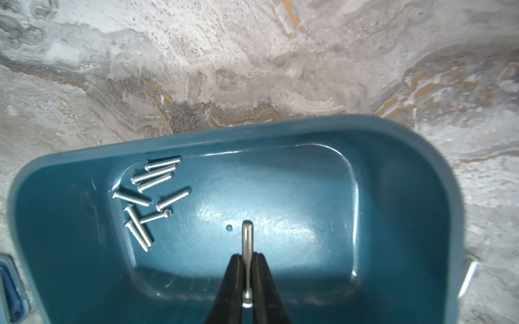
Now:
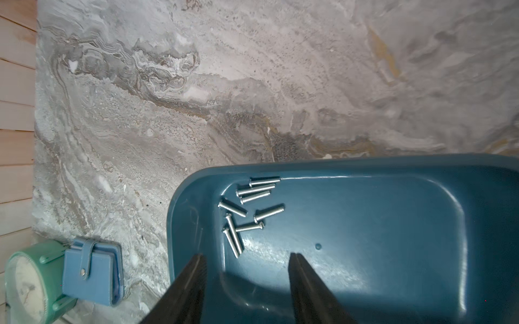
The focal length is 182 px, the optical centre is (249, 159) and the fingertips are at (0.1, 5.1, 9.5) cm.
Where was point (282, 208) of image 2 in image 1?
[186, 192]
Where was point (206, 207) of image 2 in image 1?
[99, 201]
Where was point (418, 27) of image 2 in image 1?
out of view
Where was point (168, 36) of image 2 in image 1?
out of view
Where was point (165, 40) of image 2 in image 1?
out of view
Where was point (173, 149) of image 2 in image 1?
[49, 131]
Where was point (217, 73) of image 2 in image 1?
[85, 22]
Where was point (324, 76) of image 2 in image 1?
[217, 26]
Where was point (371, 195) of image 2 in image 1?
[276, 168]
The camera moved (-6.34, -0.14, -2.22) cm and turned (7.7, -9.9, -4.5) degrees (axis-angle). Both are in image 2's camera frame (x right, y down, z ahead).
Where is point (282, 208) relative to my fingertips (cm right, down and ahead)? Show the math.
In image 1: (186, 192)
Lens distortion: small
With the camera's turn undone = (186, 192) rotated by (-7.7, 9.9, 4.5) degrees = (215, 212)
Disparity in x = 215 − 282 = -67 px
Pixels from centre = 215 − 249 = -34 px
Depth = (focal length × move right − pixels from centre × move ahead) ÷ disparity = (182 × (-6.34) − (-34) × (-2.22)) ÷ (-67) = (-1153.88 − 75.48) ÷ (-67) = -1229.36 ÷ (-67) = 18.3 cm
Right of the camera ≈ 3.3 cm
Down from the camera ≈ 4.6 cm
From the fingertips = (right, down, depth) − fingertips = (3.3, 4.6, 18.3) − (0.1, 5.1, 9.5) = (3.2, -0.5, 8.8) cm
Between the fingers? no
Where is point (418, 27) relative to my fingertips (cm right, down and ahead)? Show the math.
In image 1: out of view, so can't triangulate
Depth by eye ≈ 14.8 cm
Right of the camera ≈ 13.8 cm
Down from the camera ≈ -10.1 cm
From the fingertips = (right, down, depth) − fingertips = (13.8, -10.1, 14.8) − (0.1, 5.1, 9.5) = (13.7, -15.2, 5.3) cm
Between the fingers? no
